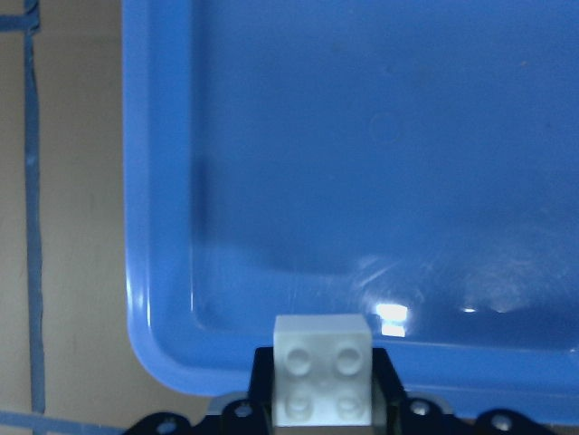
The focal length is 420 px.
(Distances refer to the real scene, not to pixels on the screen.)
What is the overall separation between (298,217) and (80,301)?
0.465ft

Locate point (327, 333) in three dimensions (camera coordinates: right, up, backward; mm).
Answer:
(11, -36, -133)

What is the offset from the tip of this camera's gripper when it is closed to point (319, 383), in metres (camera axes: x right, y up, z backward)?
(-0.004, 0.005, 0.026)

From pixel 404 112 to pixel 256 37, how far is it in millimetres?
86

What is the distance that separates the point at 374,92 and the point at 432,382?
0.511 feet

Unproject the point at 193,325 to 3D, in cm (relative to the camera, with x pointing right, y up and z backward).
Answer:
(-5.6, -6.1, -23.9)

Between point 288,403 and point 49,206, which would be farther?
point 49,206

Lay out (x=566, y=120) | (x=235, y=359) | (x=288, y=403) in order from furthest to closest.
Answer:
1. (x=235, y=359)
2. (x=566, y=120)
3. (x=288, y=403)

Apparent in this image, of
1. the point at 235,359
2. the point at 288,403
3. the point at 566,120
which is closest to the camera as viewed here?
the point at 288,403

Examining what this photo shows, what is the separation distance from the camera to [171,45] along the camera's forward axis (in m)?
0.22

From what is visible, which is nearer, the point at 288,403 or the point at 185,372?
the point at 288,403

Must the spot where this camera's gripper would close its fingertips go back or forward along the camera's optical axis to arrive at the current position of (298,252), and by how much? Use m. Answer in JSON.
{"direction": "forward", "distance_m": 0.066}

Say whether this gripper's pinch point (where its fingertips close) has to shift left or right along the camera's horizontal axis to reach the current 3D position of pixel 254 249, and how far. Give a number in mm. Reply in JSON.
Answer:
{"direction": "left", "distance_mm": 33}

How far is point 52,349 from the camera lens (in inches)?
10.11

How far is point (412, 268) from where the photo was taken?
0.22 metres

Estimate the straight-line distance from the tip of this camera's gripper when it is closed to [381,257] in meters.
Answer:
0.08

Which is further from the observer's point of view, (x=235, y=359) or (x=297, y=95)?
(x=235, y=359)

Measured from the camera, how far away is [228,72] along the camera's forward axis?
0.725ft

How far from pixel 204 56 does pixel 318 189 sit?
3.65 inches

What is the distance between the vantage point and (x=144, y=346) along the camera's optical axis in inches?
8.99

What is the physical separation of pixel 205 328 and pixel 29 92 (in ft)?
0.55

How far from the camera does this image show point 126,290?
0.25m

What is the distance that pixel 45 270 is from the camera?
0.25 m

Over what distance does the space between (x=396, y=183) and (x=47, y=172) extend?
198 millimetres

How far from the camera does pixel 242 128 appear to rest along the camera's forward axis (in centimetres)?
22.3

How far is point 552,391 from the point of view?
0.22 metres

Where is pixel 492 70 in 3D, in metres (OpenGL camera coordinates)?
(0.098, 0.072, -0.204)
